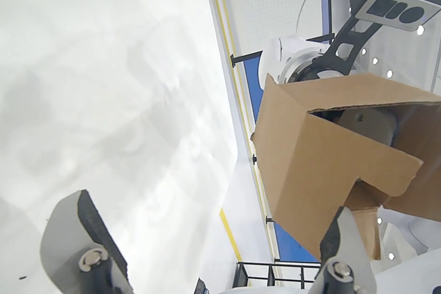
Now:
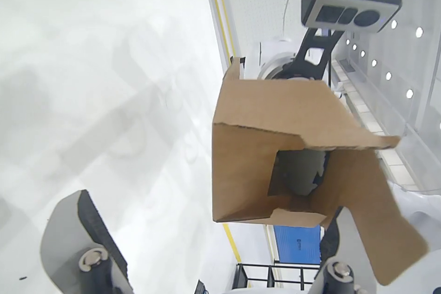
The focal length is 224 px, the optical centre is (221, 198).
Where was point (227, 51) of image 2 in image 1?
[227, 50]
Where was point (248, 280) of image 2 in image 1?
[249, 278]
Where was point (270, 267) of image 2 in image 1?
[270, 265]
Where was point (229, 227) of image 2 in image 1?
[230, 225]
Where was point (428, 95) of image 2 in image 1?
hidden
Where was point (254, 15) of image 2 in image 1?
[254, 13]
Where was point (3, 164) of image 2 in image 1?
[3, 164]
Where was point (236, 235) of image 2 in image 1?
[236, 234]
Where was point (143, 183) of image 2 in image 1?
[143, 183]
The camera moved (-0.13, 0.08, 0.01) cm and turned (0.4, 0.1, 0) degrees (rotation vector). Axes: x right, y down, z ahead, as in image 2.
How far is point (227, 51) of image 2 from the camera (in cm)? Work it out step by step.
Same point in image 1: (227, 50)
Lens distortion: small
Corrected for the turn = (227, 50) rotated by (-0.4, -0.1, 0) degrees = (227, 52)
Parallax in y = 52 - 51 = 1 px, too small to triangulate
Depth by eye: about 264.2 cm
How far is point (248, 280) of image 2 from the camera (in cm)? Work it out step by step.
Same point in image 1: (249, 278)
Lens distortion: small
Corrected for the turn = (249, 278) rotated by (-0.4, -0.1, 0) degrees = (249, 280)
Parallax in x = 249 - 248 = 1 px, too small to triangulate
Depth by eye: about 278.2 cm
